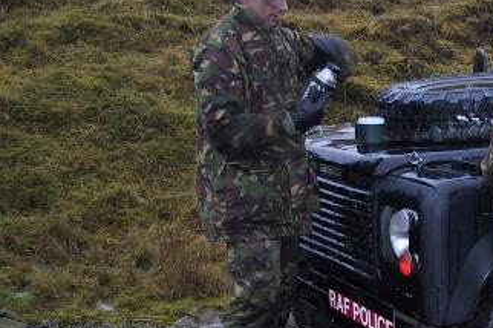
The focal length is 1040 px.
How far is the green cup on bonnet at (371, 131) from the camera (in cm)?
439.5
